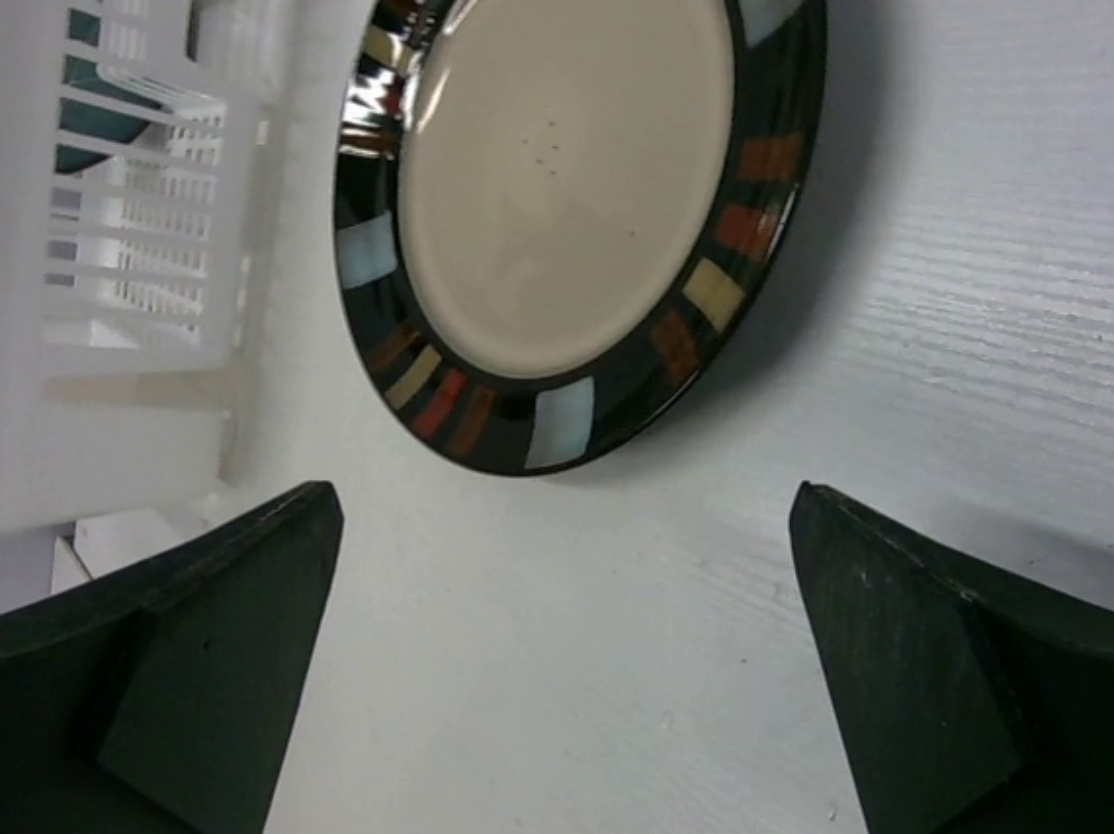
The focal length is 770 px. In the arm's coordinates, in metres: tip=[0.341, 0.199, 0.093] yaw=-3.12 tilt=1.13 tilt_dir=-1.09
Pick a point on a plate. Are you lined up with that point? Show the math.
Plate: at (581, 110)
Spot straight below the gripper: (774, 487)
Error right in the picture ≈ -0.058 m
Error up in the picture ≈ 0.121 m
Picture right, in the arm's axes = (cos(yaw), sin(yaw)) = (cos(-3.12), sin(-3.12)) = (-1.000, -0.022)
Picture up, in the arm's axes = (-sin(yaw), cos(yaw)) = (0.022, -1.000)
Move = error right · picture right + error up · picture up = -0.058 · (-1.000, -0.022) + 0.121 · (0.022, -1.000) = (0.061, -0.120) m
Target = tip + move = (0.341, 0.199) + (0.061, -0.120) = (0.402, 0.079) m
Length of the move = √(0.061² + (-0.120)²) = 0.135 m
Lined up (within 0.02 m)? 0.135 ≥ 0.02, so no
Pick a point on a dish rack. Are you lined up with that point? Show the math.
Dish rack: at (94, 364)
Spot straight below the gripper: (774, 487)
Error right in the picture ≈ -0.320 m
Error up in the picture ≈ 0.056 m
Picture right, in the arm's axes = (cos(yaw), sin(yaw)) = (cos(-3.12), sin(-3.12)) = (-1.000, -0.022)
Picture up, in the arm's axes = (-sin(yaw), cos(yaw)) = (0.022, -1.000)
Move = error right · picture right + error up · picture up = -0.320 · (-1.000, -0.022) + 0.056 · (0.022, -1.000) = (0.321, -0.049) m
Target = tip + move = (0.341, 0.199) + (0.321, -0.049) = (0.662, 0.150) m
Length of the move = √(0.321² + (-0.049)²) = 0.325 m
Lined up (within 0.02 m)? 0.325 ≥ 0.02, so no
